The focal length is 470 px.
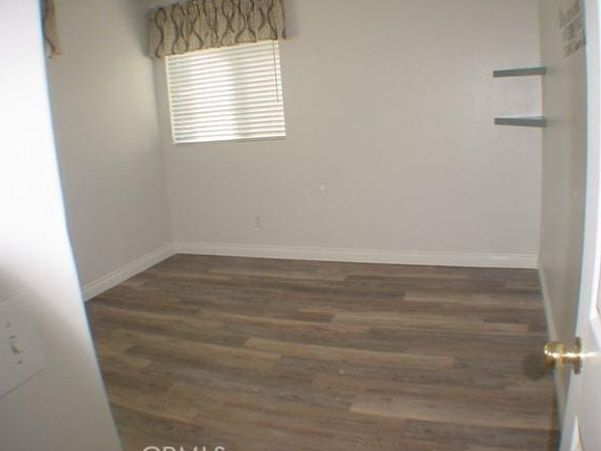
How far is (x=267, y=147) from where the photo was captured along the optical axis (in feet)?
13.6

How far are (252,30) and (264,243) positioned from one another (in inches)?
71.8

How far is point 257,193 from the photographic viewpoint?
4.27m

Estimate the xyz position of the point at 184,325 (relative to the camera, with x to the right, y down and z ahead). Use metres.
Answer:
(-0.75, 0.64, 3.07)

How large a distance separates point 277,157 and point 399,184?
3.55 ft

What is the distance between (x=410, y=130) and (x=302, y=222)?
1.21 meters

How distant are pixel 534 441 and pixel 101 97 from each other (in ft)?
12.1

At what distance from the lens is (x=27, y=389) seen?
26.0 inches

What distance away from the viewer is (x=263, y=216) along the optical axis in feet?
14.1

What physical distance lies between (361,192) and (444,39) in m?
1.30

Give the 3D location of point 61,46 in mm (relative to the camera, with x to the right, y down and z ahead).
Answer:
(-1719, -1295, 3439)

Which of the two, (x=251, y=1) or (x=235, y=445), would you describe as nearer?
(x=235, y=445)

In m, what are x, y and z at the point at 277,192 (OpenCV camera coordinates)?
(-0.20, -0.29, 4.19)

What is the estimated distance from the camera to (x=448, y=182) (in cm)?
362

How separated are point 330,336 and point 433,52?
2220 mm

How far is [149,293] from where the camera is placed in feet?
12.1

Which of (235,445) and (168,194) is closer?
(235,445)

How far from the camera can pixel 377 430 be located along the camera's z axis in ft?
6.28

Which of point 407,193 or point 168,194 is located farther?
point 168,194

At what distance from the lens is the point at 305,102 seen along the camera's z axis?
3.92 m

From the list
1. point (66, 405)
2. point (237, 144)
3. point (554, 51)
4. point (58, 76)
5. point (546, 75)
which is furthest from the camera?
point (237, 144)

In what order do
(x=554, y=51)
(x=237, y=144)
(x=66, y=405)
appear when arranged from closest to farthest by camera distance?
(x=66, y=405) < (x=554, y=51) < (x=237, y=144)

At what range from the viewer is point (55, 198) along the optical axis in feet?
2.26
